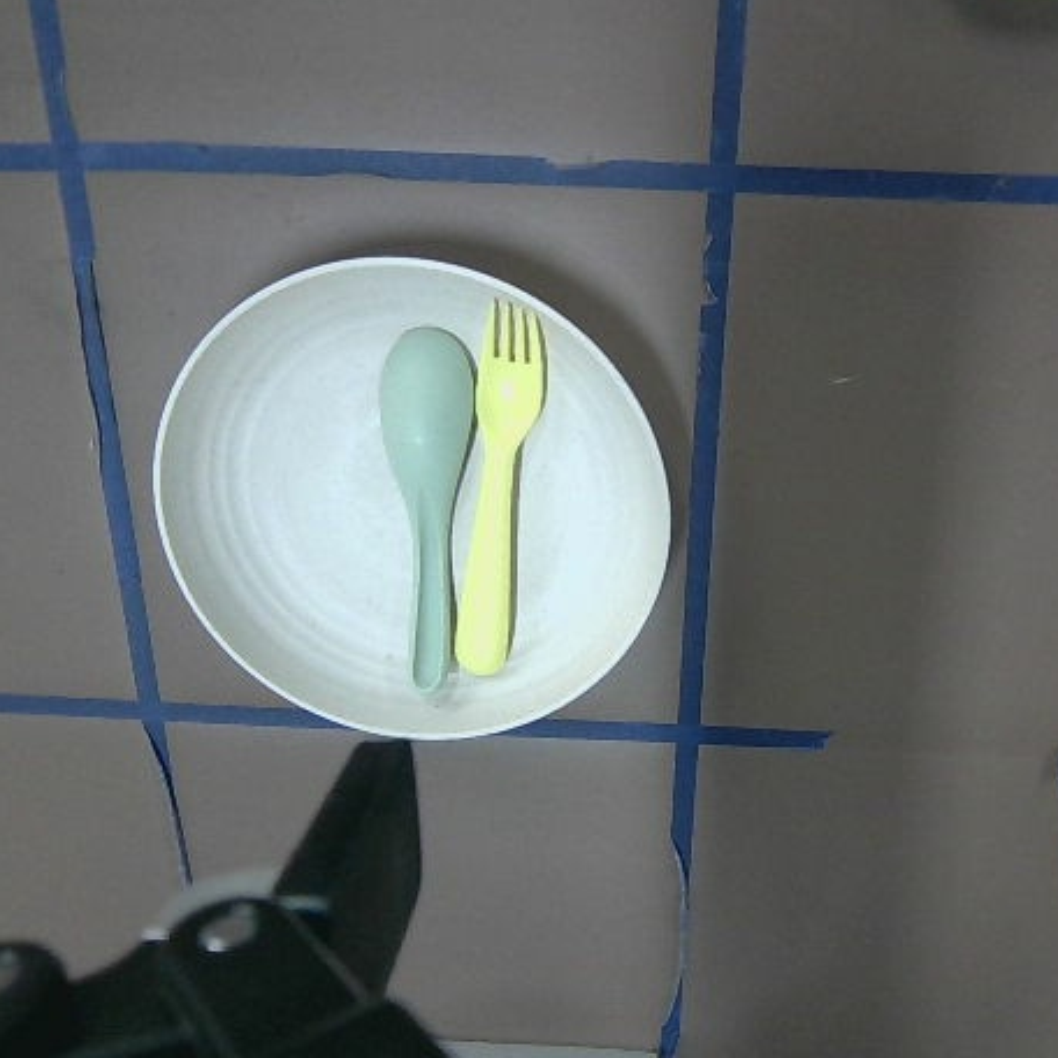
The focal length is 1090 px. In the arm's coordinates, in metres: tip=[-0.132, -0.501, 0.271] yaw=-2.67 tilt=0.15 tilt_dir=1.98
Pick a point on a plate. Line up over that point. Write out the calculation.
Plate: pixel (284, 534)
Spot straight below the gripper: (712, 350)
Offset right in the image ≈ -0.175 m
Offset up in the image ≈ -0.073 m
Image right, in the arm's axes = (cos(yaw), sin(yaw)) = (cos(-2.67), sin(-2.67)) = (-0.891, -0.454)
Image up, in the arm's axes = (-sin(yaw), cos(yaw)) = (0.454, -0.891)
Move = offset right × image right + offset up × image up = -0.175 × (-0.891, -0.454) + (-0.073) × (0.454, -0.891) = (0.123, 0.144) m
Target = tip + move = (-0.132, -0.501) + (0.123, 0.144) = (-0.009, -0.357) m
Distance to move = √(0.123² + 0.144²) = 0.189 m
Lined up before moving (within 0.02 m)? 0.189 ≥ 0.02, so no
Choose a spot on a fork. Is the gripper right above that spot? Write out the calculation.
Fork: pixel (511, 363)
Spot straight below the gripper: (712, 350)
Offset right in the image ≈ -0.076 m
Offset up in the image ≈ -0.002 m
Image right, in the arm's axes = (cos(yaw), sin(yaw)) = (cos(-2.67), sin(-2.67)) = (-0.891, -0.454)
Image up, in the arm's axes = (-sin(yaw), cos(yaw)) = (0.454, -0.891)
Move = offset right × image right + offset up × image up = -0.076 × (-0.891, -0.454) + (-0.002) × (0.454, -0.891) = (0.067, 0.036) m
Target = tip + move = (-0.132, -0.501) + (0.067, 0.036) = (-0.065, -0.465) m
Distance to move = √(0.067² + 0.036²) = 0.076 m
Lined up (within 0.02 m)? 0.076 ≥ 0.02, so no
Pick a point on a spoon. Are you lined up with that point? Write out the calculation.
Spoon: pixel (428, 367)
Spot straight below the gripper: (712, 350)
Offset right in the image ≈ -0.108 m
Offset up in the image ≈ -0.002 m
Image right, in the arm's axes = (cos(yaw), sin(yaw)) = (cos(-2.67), sin(-2.67)) = (-0.891, -0.454)
Image up, in the arm's axes = (-sin(yaw), cos(yaw)) = (0.454, -0.891)
Move = offset right × image right + offset up × image up = -0.108 × (-0.891, -0.454) + (-0.002) × (0.454, -0.891) = (0.095, 0.051) m
Target = tip + move = (-0.132, -0.501) + (0.095, 0.051) = (-0.037, -0.450) m
Distance to move = √(0.095² + 0.051²) = 0.108 m
Lined up (within 0.02 m)? 0.108 ≥ 0.02, so no
